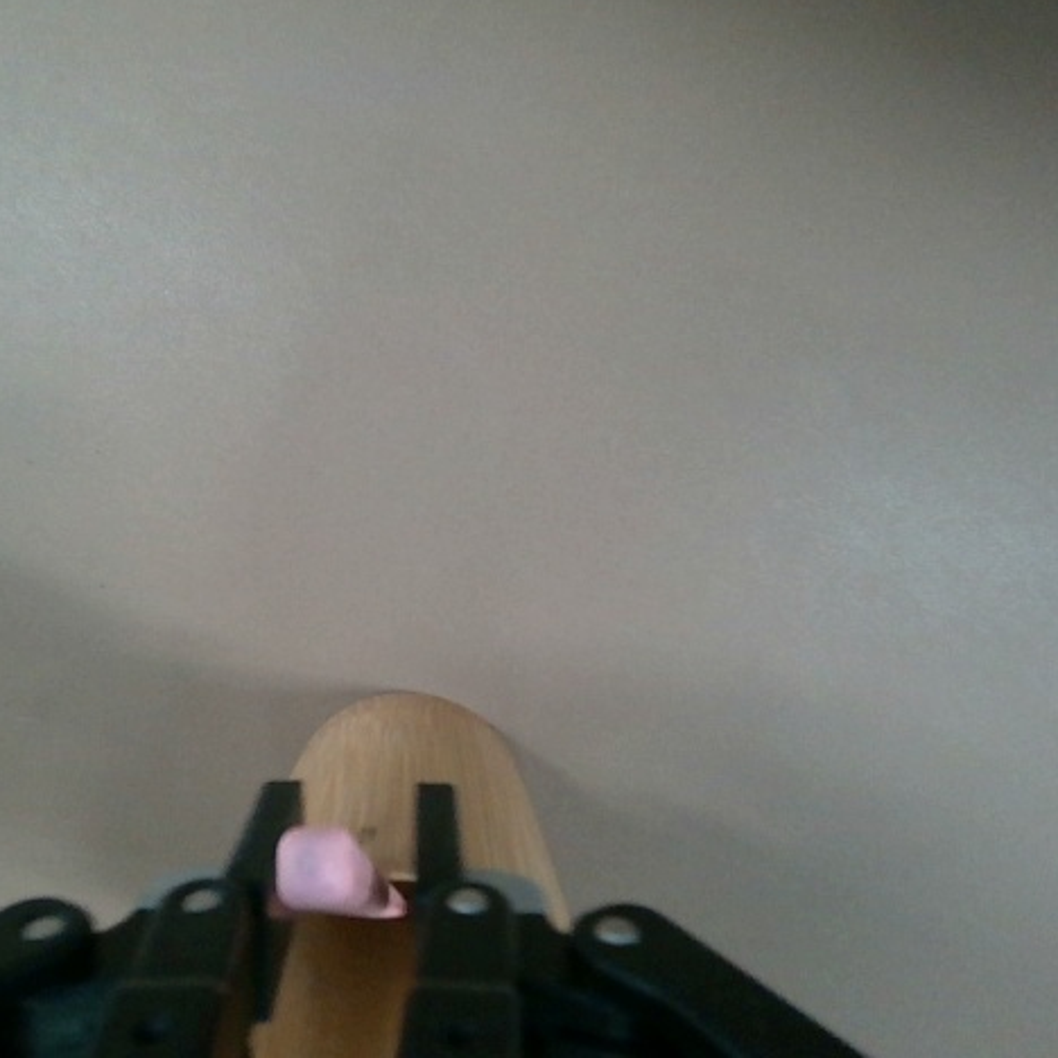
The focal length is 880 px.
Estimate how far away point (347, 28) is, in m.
0.27
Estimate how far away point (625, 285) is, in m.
0.28
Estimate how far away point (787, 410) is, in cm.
28.3
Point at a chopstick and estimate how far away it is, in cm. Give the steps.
Position in the image: (331, 871)
Edges: (339, 915), (344, 831)
Span in pixels = sqrt((344 - 339)^2 + (915 - 831)^2) = 84 px
True span: about 1.2 cm
Depth = focal length * true span / span in pixels = 880 * 1.2 / 84 = 12.6 cm
